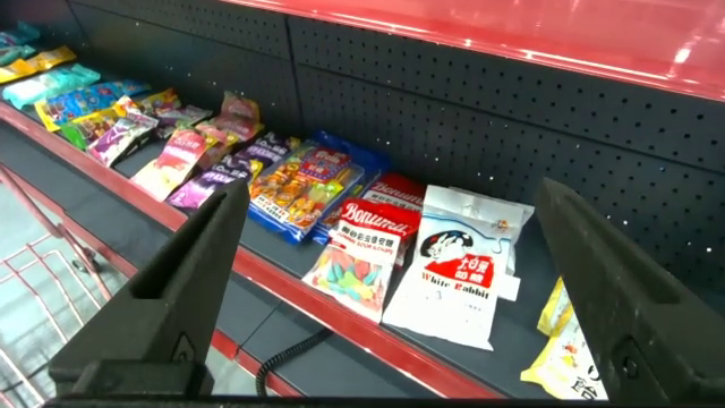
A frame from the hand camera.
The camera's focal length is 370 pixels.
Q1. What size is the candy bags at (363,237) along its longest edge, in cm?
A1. Estimated 16.8 cm.

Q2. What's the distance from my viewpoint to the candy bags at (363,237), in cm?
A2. It's about 55.2 cm away.

